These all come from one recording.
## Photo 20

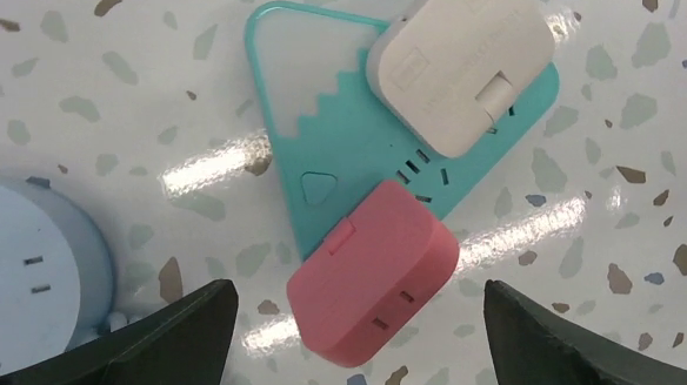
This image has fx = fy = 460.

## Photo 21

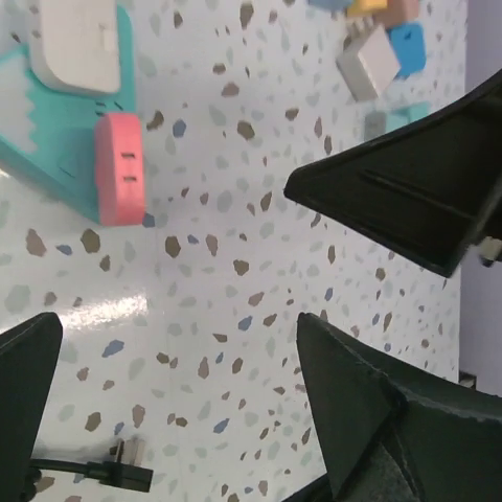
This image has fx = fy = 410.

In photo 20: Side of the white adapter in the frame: right.
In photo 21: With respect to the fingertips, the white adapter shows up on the left side of the frame.
